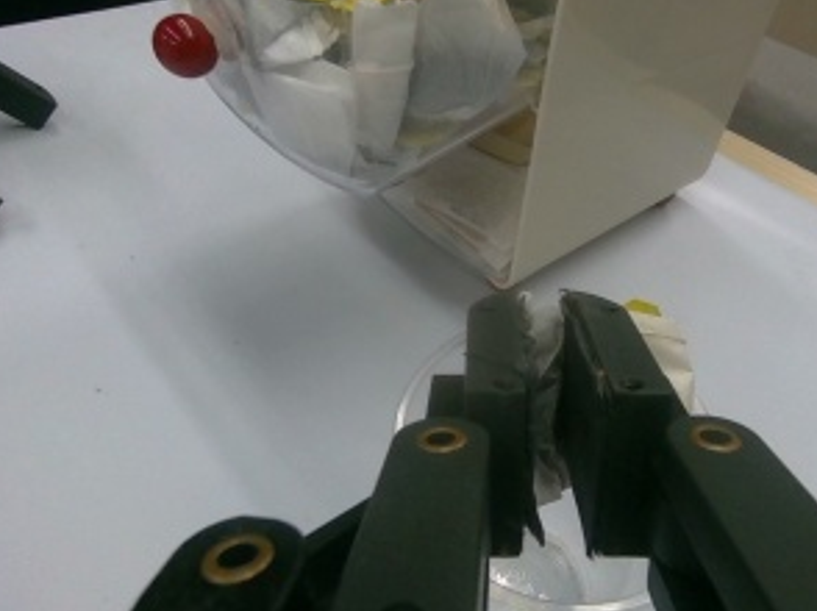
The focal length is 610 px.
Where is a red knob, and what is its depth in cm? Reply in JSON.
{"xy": [182, 43], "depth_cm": 17.0}
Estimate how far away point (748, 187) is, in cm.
37.8
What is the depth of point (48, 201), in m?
0.306
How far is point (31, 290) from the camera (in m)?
0.264
